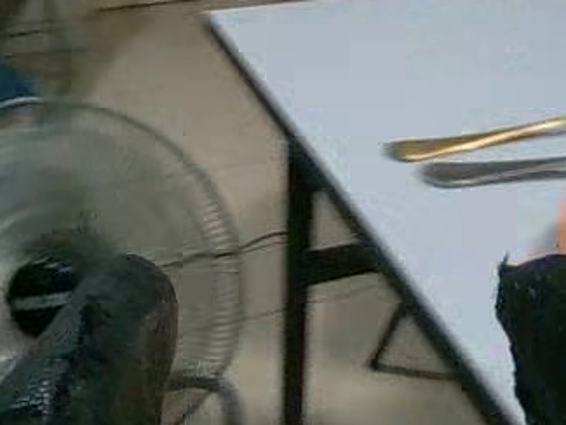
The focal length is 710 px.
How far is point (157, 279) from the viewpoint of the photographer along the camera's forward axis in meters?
0.096

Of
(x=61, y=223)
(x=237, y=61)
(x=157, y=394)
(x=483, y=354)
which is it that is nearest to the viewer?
(x=157, y=394)

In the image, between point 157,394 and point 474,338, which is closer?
point 157,394

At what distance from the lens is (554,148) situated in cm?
37.4

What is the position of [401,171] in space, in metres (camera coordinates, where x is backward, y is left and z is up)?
(-0.360, -0.060, 0.020)

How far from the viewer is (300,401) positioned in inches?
30.60

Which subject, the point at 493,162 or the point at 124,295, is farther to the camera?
the point at 493,162

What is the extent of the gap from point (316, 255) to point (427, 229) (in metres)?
0.359

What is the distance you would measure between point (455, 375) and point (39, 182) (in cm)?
75.3

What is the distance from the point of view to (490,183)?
1.137 ft

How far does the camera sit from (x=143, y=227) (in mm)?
893

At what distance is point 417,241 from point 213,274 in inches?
23.48

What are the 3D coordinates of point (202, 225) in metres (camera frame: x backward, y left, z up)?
(-0.885, 0.100, -0.017)

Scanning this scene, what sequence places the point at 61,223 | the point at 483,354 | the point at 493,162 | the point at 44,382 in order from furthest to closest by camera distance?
the point at 61,223 → the point at 493,162 → the point at 483,354 → the point at 44,382

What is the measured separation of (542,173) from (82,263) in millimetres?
625

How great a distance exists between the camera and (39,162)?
0.899 metres

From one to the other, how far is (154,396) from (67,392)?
0.022 metres

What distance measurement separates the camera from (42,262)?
0.857 metres

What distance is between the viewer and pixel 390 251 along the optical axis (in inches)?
12.00

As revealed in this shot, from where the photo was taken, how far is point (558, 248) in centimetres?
29.4

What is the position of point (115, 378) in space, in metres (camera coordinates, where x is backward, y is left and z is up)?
(-0.074, 0.017, -0.017)

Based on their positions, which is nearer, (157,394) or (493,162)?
(157,394)

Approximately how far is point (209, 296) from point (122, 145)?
0.716 feet
